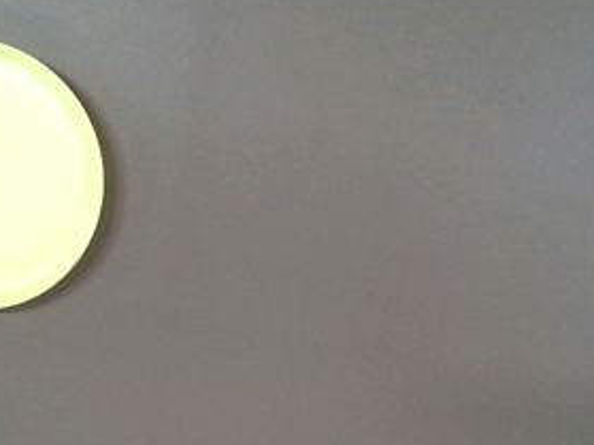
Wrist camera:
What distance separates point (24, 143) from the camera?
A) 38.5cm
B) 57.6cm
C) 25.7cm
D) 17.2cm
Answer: B
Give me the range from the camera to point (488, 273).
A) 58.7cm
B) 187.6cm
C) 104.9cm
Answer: A
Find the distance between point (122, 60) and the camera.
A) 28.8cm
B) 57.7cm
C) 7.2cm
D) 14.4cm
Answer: B
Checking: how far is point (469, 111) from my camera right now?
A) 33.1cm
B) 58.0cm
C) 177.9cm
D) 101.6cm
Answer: B
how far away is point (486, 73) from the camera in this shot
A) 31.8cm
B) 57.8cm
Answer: B
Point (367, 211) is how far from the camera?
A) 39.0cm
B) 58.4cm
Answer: B
